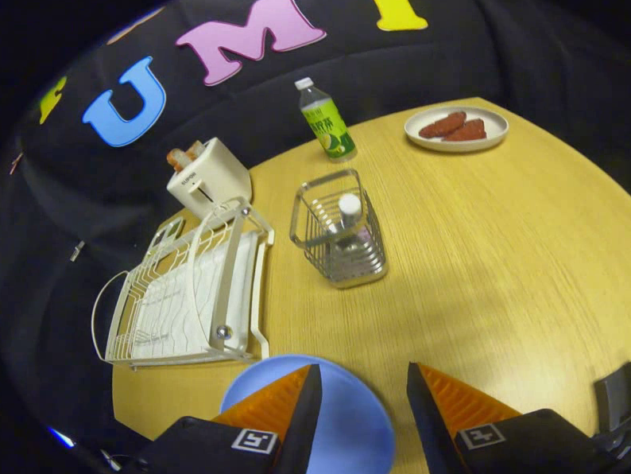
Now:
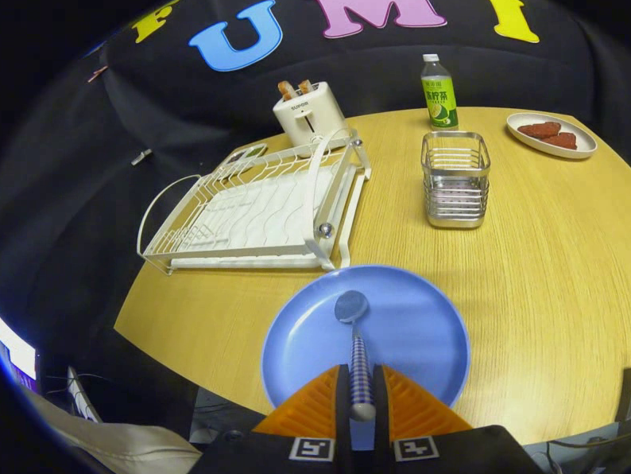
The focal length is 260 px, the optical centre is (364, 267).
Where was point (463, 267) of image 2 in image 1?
[375, 326]
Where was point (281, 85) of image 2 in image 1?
[171, 155]
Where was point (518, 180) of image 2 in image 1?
[424, 197]
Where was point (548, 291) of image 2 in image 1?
[478, 331]
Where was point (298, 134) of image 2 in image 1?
[198, 207]
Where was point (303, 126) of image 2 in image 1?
[199, 198]
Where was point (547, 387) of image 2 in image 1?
hidden
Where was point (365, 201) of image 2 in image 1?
[272, 271]
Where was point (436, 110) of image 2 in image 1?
[326, 141]
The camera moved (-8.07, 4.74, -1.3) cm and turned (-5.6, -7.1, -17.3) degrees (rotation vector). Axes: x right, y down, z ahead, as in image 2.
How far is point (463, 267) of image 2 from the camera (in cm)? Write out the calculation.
Same point in image 1: (375, 326)
Lens distortion: too large to triangulate
Depth ≈ 26.4 cm
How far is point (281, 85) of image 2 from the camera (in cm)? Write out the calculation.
Same point in image 1: (171, 155)
Lens distortion: too large to triangulate
Depth ≈ 41.4 cm
